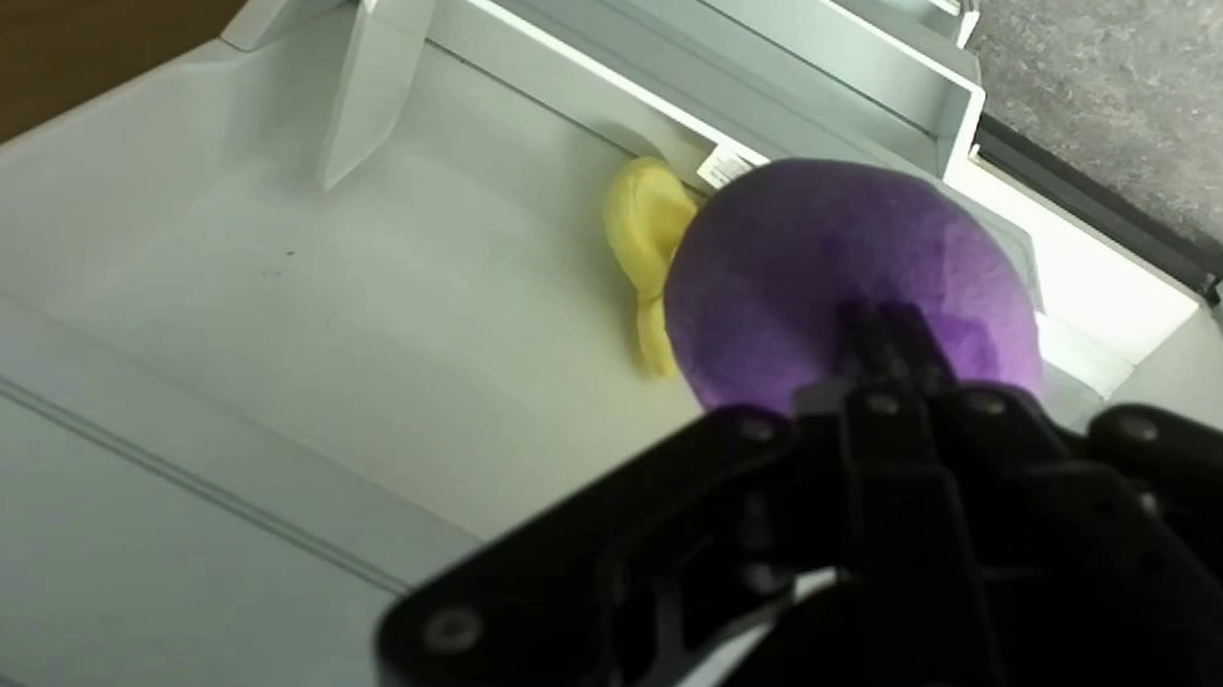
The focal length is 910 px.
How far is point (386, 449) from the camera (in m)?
0.41
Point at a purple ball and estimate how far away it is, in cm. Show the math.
Position in the image: (822, 233)
Edge pixels: (664, 296), (1013, 268)
Size in pixels = √((1013 − 664)² + (296 − 268)²) = 350 px
True size ≈ 6.9 cm
Depth = focal length × true size / size in pixels = 910 × 6.9 / 350 = 17.9 cm
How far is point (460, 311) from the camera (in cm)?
49.9
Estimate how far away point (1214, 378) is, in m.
1.12
